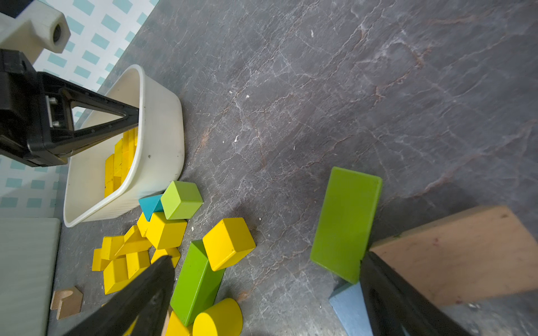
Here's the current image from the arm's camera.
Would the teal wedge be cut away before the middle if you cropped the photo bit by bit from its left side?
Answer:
Yes.
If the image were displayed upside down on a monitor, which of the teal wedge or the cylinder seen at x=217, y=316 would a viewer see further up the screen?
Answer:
The cylinder.
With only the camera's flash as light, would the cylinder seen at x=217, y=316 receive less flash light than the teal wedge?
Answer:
No.
